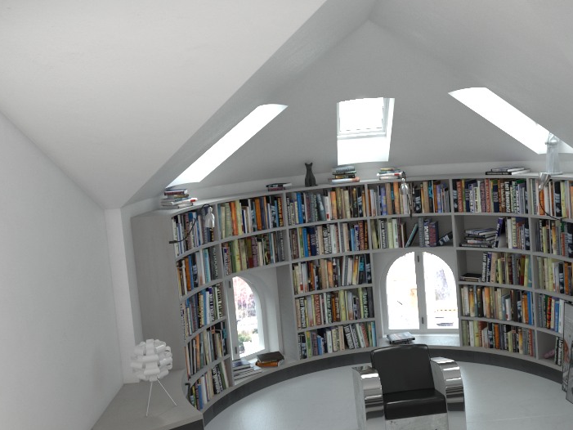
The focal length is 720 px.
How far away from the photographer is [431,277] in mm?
32387

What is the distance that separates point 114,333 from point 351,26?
10.2 feet

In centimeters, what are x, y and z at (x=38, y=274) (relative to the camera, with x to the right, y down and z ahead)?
(-152, 36, 456)

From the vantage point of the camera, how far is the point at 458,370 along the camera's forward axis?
5901 mm

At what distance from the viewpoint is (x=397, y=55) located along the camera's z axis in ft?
20.8

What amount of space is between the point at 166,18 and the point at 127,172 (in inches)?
80.9

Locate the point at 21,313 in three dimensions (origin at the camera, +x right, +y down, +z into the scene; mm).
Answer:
(-1516, 563, 4274)

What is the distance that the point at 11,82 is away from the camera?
3.88m

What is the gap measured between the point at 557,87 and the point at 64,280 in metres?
3.57

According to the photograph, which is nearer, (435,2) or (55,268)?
(435,2)

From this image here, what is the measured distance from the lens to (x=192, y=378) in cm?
675

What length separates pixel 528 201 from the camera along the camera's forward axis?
708cm

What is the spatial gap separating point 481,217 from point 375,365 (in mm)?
2460

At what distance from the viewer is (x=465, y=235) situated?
802cm

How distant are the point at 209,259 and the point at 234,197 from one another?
689 mm

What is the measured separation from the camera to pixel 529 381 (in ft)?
23.5

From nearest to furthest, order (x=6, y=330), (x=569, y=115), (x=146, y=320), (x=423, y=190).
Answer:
(x=6, y=330) < (x=569, y=115) < (x=146, y=320) < (x=423, y=190)

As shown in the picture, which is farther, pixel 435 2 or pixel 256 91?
pixel 256 91

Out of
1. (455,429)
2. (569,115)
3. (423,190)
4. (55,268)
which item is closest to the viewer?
(55,268)

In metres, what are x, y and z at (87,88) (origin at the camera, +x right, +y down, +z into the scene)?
(-1.08, -0.69, 4.00)

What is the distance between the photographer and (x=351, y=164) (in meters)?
8.17

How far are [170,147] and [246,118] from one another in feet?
7.20

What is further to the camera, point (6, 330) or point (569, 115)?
point (569, 115)
